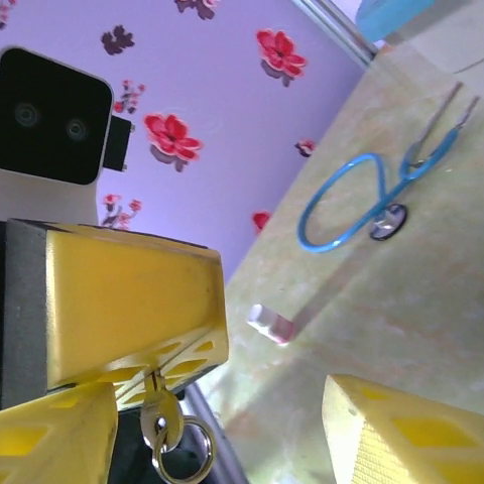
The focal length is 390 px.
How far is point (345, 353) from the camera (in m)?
0.365
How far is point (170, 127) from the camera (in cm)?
73.0
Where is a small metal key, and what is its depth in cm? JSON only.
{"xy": [156, 425], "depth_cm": 10.0}
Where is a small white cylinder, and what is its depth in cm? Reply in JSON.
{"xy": [271, 323], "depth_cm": 44.3}
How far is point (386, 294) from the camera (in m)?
0.364
